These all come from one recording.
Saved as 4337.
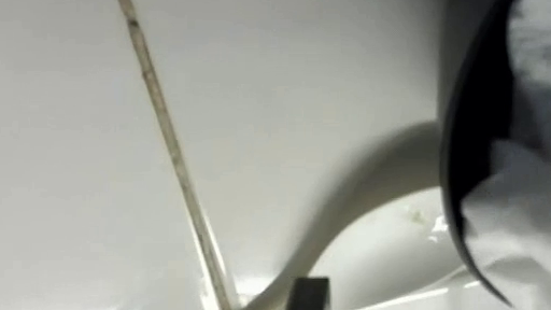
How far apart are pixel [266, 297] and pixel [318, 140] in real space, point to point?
around 0.050 meters

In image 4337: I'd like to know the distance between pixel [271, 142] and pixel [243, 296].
around 0.048 meters

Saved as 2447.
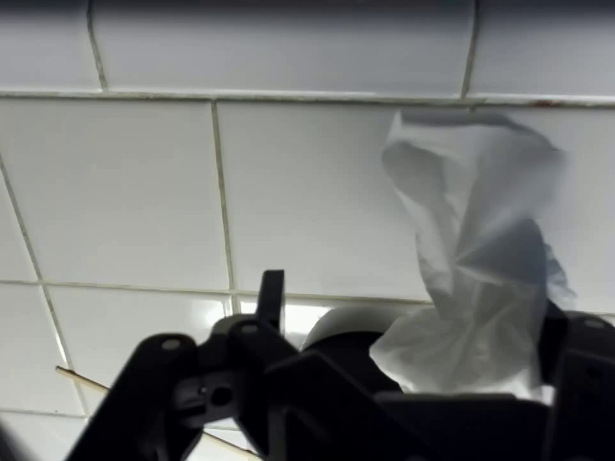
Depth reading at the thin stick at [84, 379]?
around 0.301 meters

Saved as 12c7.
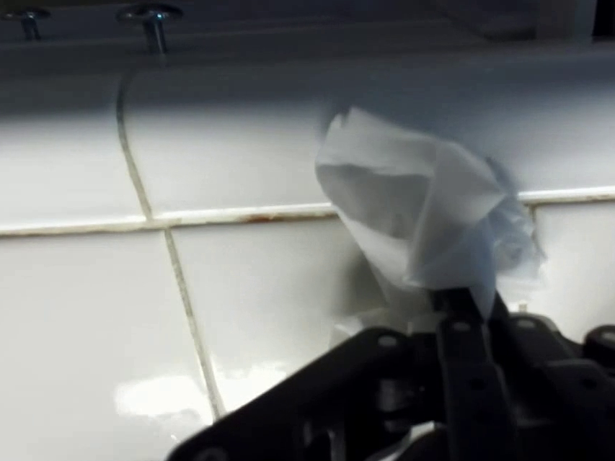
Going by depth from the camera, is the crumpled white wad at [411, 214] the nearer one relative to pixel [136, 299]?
yes

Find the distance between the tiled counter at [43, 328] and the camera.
around 0.188 meters

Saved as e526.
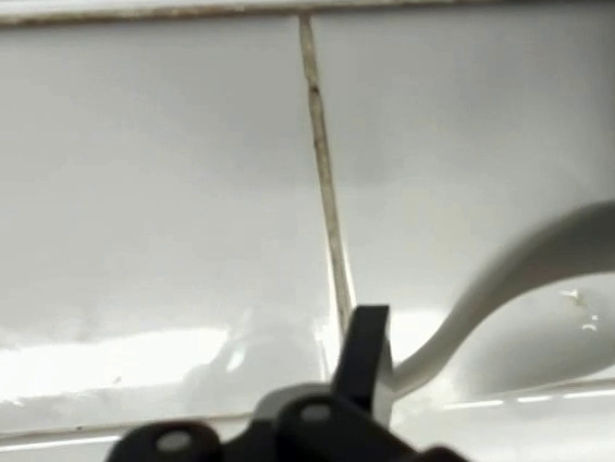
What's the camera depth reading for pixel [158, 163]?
around 0.170 meters

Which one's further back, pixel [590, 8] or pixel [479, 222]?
pixel [479, 222]

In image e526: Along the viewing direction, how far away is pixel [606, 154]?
around 0.163 meters

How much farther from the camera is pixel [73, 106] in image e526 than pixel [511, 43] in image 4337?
0.024 meters

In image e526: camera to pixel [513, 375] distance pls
around 0.199 meters

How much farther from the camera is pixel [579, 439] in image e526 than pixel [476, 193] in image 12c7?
0.072 meters

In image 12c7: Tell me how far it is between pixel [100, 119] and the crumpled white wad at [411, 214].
around 0.089 meters

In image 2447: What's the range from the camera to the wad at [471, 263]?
around 0.185 meters

